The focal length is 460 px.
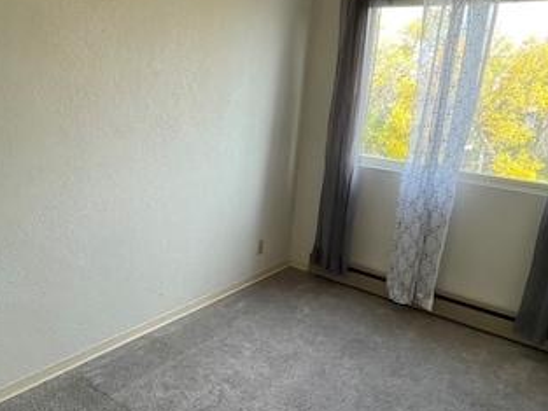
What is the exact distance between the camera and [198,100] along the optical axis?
8.38 ft

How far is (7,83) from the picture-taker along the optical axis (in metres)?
1.69

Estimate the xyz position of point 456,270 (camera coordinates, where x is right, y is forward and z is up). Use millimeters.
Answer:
(1174, 3105, -421)

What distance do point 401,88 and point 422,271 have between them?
1.24 meters

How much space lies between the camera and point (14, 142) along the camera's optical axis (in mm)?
1761

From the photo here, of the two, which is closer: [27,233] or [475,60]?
[27,233]

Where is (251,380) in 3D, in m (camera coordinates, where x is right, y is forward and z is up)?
(-0.12, 2.25, -0.85)

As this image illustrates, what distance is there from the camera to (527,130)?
278cm

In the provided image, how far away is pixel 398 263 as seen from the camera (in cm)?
317

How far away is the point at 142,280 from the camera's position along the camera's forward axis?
2.50 metres

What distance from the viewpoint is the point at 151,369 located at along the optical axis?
87.9 inches

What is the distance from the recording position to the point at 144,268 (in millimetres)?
2494

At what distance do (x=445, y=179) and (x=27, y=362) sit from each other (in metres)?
2.54

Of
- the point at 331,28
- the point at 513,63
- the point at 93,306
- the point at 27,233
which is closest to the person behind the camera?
the point at 27,233

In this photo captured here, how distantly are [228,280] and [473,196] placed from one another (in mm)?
1687

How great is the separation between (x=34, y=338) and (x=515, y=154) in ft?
9.20

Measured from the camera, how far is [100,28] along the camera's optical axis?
1.96 metres

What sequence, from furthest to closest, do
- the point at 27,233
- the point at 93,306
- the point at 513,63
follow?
the point at 513,63 → the point at 93,306 → the point at 27,233

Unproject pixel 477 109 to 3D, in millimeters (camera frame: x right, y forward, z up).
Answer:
(1216, 2868, 589)

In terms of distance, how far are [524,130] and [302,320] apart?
1.74 m

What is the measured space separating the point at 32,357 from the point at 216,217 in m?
1.31

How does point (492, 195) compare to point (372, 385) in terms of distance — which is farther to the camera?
point (492, 195)

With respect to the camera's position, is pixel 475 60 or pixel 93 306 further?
pixel 475 60
